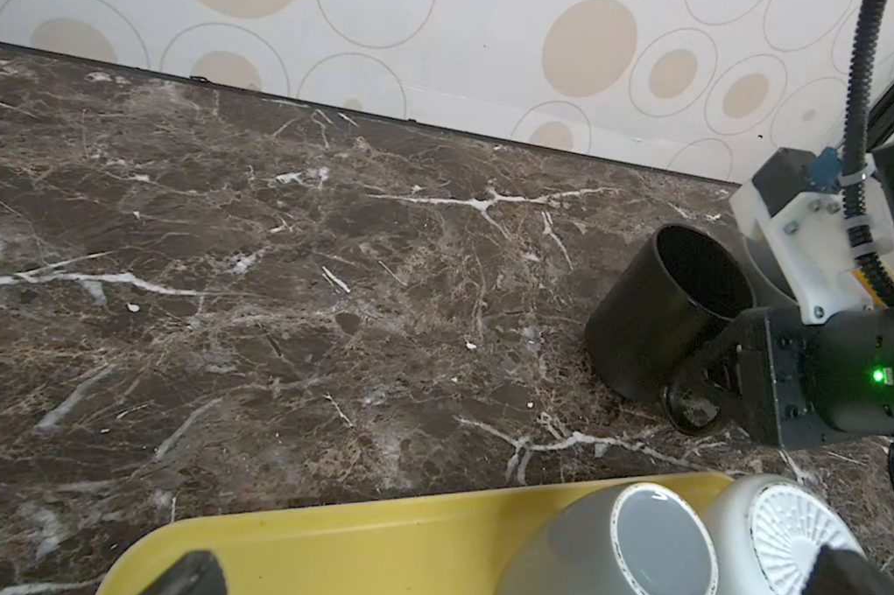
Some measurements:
Input: Imagine walking toward the camera from a point far beyond both objects along its line of sight. Which would you reach first, the black mug at pixel (639,339) or the grey mug at pixel (604,591)?
Output: the black mug
Input: A rangefinder aimed at the black mug at pixel (639,339) accidentally measured the grey mug at pixel (604,591) instead. Is the resulting reading for the black mug at pixel (639,339) too high or too low?
Output: too low
Input: Turning the camera which way, right or left, would succeed in moving the black mug at pixel (639,339) toward the centre of the frame?
Output: right
Input: Taking the top-left corner as the origin, which would have the maximum y pixel coordinate, the grey mug at pixel (604,591) or the black mug at pixel (639,339)?
Output: the grey mug
